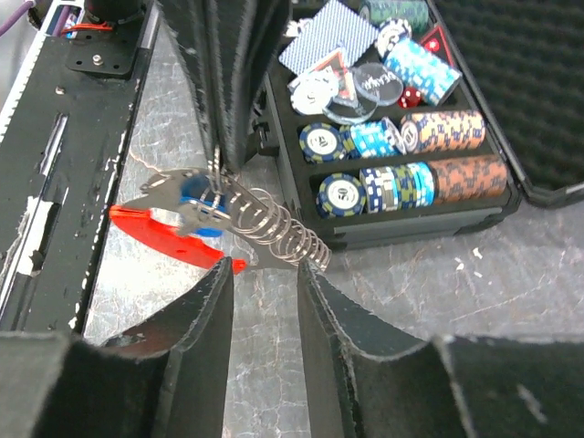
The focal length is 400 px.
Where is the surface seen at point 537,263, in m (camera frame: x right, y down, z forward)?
(0.238, 0.043, 0.397)

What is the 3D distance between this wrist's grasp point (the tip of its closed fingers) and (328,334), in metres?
0.072

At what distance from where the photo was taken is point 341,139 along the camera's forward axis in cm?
35.3

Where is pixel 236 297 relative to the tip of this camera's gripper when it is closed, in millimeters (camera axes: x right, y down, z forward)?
(-38, 51, 189)

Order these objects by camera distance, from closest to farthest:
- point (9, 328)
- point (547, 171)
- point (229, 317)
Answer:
point (229, 317), point (9, 328), point (547, 171)

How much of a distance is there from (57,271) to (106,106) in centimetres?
18.1

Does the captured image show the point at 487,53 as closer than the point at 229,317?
No

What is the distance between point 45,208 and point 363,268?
29.7 centimetres

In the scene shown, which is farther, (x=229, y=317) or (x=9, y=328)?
(x=9, y=328)

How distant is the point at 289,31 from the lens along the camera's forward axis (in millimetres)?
424

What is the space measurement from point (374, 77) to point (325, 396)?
364 mm

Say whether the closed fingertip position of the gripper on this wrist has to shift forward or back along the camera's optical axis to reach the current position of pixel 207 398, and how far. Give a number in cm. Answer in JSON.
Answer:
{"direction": "back", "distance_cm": 6.7}

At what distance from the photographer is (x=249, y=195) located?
182mm

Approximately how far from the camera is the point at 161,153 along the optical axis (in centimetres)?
38.9

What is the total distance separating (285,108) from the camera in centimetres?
36.3

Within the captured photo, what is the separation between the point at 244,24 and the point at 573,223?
43.2 cm

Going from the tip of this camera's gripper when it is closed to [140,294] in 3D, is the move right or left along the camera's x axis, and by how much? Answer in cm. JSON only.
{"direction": "left", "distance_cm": 11.9}

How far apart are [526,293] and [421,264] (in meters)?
0.102

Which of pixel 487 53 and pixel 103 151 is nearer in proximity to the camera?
pixel 103 151

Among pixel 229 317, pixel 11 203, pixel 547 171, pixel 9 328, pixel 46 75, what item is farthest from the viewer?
pixel 46 75

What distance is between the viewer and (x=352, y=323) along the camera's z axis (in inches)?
3.40

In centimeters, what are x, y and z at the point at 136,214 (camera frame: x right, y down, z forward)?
(-7.9, -0.2, 19.6)

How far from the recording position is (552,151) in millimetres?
380

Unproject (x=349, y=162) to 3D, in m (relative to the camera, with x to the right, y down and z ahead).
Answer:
(0.050, -0.049, 0.348)

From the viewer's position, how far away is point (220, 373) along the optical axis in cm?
10.5

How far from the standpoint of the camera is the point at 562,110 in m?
0.385

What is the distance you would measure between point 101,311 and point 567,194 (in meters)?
0.408
